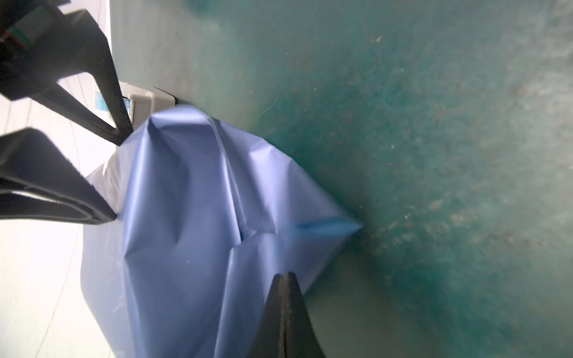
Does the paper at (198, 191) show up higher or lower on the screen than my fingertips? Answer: higher
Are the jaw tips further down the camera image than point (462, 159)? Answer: yes
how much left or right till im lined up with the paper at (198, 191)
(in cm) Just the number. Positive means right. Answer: -4.4
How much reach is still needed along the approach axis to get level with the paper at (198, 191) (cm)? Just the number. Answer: 3.1
